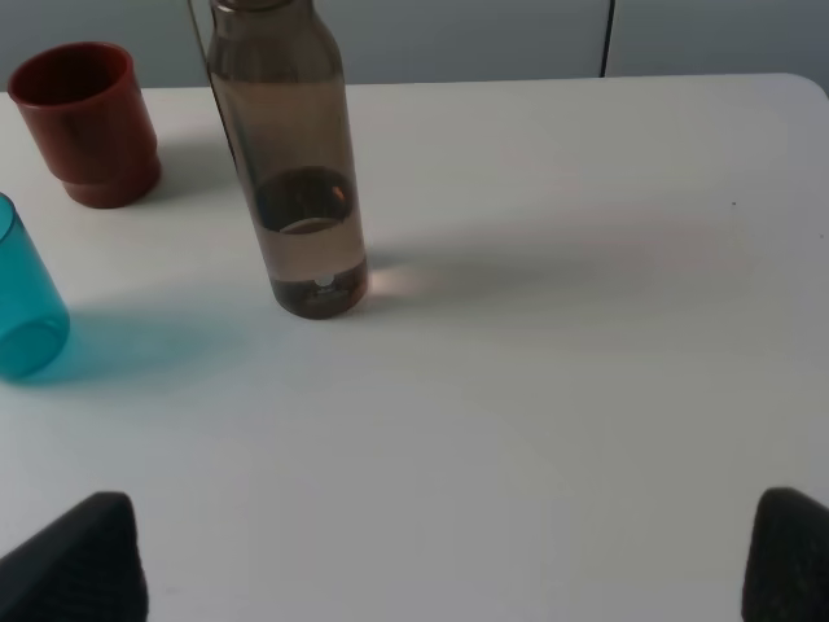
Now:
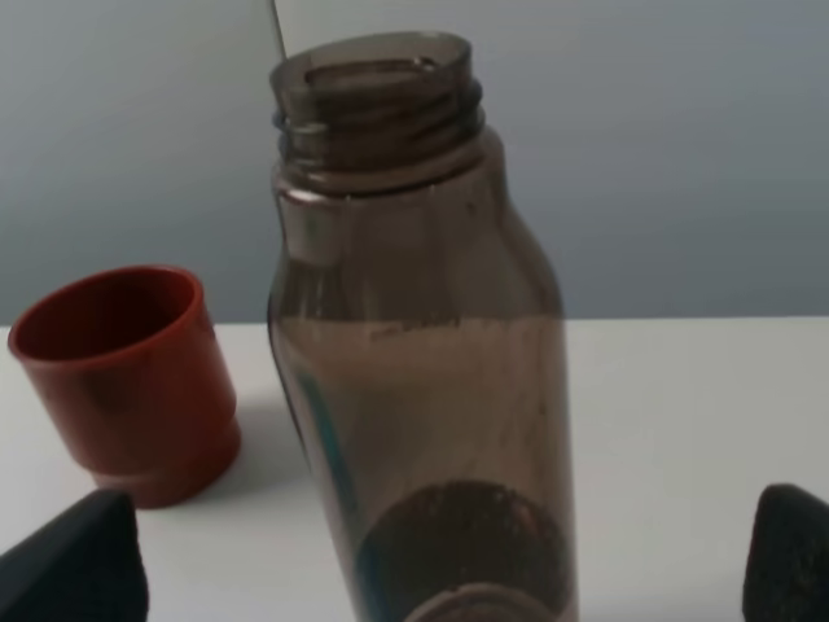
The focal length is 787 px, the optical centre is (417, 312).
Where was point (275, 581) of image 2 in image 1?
[198, 241]
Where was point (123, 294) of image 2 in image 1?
[71, 67]
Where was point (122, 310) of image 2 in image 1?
[71, 78]
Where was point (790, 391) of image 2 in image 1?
[503, 125]
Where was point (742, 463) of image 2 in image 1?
[468, 165]
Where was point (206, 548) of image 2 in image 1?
[150, 229]
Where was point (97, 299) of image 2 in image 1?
[54, 71]
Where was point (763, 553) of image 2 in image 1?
on the gripper
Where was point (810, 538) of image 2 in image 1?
on the gripper
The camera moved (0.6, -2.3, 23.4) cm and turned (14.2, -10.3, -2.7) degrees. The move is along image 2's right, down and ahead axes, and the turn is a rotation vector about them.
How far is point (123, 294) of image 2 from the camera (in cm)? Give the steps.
Same point in image 1: (71, 67)
Lens distortion: small
Without the rotation = (71, 67) rotated by (-14.2, 10.3, 2.7) degrees = (247, 267)
Parallax in x = 247 - 123 = 124 px
Pixels from centre = 247 - 417 = -170 px
Depth = (focal length * move right - pixels from centre * move ahead) / parallax = (787 * 0.6 - (-170) * 23.4) / 124 = (472.2 - (-3978)) / 124 = 4450.2 / 124 = 35.9 cm
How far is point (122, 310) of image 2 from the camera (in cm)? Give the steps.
Same point in image 1: (71, 78)
Lens distortion: small
Without the rotation = (71, 78) rotated by (-14.2, 10.3, 2.7) degrees = (246, 276)
Parallax in x = 246 - 122 = 124 px
Pixels from centre = 246 - 417 = -171 px
Depth = (focal length * move right - pixels from centre * move ahead) / parallax = (787 * 0.6 - (-171) * 23.4) / 124 = (472.2 - (-4001.4)) / 124 = 4473.6 / 124 = 36.1 cm
